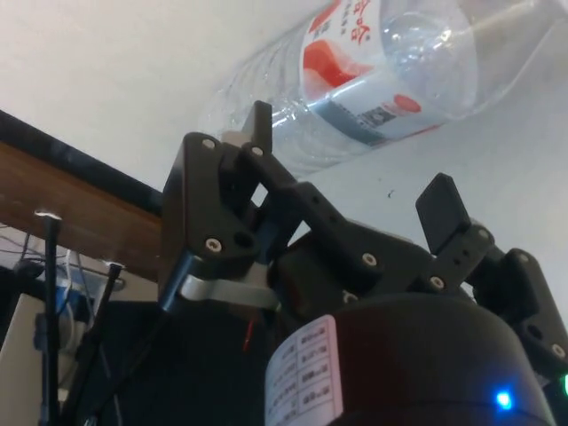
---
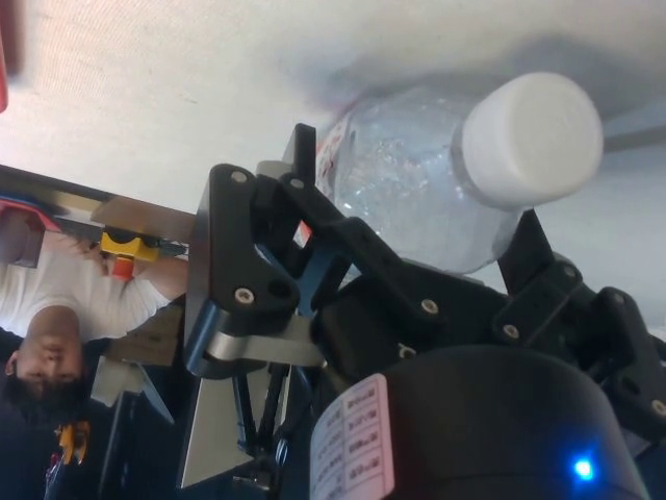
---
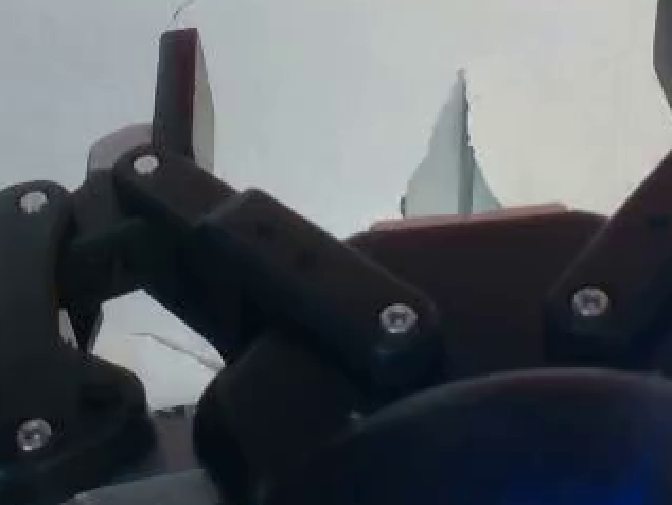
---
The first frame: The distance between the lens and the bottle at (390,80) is 0.213 metres.
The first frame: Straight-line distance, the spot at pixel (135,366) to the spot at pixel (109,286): 0.235 metres.
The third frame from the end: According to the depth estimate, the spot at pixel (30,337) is 1.144 metres from the camera.
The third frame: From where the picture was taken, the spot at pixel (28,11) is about 0.659 metres away.
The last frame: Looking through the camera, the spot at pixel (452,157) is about 0.749 metres away.
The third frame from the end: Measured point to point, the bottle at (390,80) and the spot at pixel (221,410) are 1.252 metres apart.
